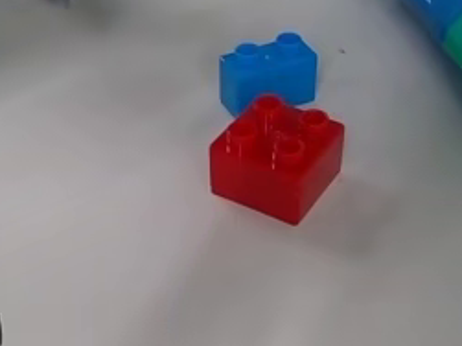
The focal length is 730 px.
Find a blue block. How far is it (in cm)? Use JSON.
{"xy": [267, 72], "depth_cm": 24.5}
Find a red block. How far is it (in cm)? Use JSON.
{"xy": [278, 161], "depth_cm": 21.2}
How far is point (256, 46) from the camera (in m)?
0.245
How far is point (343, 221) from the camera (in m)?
0.230
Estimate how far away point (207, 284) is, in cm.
21.6
